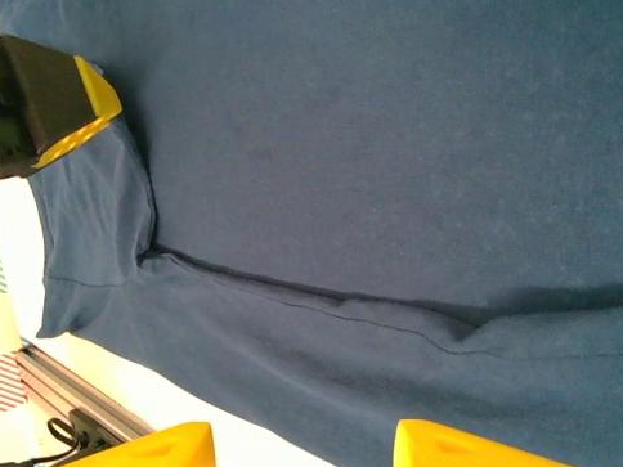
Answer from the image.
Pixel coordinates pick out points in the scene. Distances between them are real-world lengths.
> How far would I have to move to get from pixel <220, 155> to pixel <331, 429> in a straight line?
approximately 0.160 m
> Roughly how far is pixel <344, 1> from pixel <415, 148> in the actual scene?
approximately 0.065 m
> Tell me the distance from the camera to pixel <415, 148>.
approximately 0.197 m
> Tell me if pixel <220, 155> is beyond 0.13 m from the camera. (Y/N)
Y
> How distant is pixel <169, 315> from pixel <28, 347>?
approximately 0.449 m
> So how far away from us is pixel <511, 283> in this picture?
approximately 0.182 m
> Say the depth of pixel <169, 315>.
approximately 0.360 m
